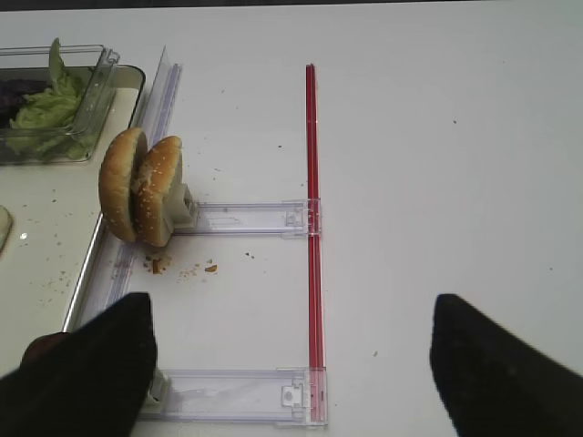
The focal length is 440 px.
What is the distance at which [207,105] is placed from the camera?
50.5 cm

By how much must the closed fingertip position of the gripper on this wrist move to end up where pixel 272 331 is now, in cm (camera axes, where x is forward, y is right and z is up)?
(22.5, -1.6, -6.5)

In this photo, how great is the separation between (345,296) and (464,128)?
23.6 centimetres

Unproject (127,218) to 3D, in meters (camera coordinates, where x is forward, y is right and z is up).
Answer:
(0.329, -0.122, -0.010)

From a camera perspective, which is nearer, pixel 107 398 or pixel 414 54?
pixel 107 398

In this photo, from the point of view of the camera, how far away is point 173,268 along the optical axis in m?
0.38

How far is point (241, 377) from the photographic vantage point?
32.4 cm

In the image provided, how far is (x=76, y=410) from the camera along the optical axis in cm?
8.1

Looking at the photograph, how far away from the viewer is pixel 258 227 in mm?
403

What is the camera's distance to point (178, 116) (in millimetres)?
494

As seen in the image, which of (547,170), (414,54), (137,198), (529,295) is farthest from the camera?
(414,54)

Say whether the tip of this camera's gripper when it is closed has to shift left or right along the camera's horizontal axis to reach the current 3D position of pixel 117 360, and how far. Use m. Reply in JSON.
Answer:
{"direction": "left", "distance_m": 0.038}

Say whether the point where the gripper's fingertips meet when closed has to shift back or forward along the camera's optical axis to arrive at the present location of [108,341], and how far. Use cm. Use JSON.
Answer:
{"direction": "back", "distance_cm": 2.6}

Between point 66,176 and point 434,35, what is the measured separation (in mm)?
469

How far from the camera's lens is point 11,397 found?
0.232ft

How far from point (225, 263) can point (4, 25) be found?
1.659 feet

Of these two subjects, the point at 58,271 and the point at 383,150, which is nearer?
the point at 58,271

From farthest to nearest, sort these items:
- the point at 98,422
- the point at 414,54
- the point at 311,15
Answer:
the point at 311,15 → the point at 414,54 → the point at 98,422

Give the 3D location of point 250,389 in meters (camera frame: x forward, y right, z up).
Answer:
(0.319, -0.031, -0.132)

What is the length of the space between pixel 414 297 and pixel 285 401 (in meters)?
0.13

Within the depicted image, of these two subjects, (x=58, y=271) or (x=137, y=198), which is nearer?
(x=137, y=198)

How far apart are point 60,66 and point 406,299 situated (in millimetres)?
434

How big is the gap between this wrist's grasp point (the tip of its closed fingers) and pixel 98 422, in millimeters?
50

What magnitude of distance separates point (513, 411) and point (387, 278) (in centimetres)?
29.4

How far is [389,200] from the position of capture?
0.42 m

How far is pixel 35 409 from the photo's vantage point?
6.8cm

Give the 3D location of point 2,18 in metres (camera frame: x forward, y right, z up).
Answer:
(0.624, -0.408, 0.260)
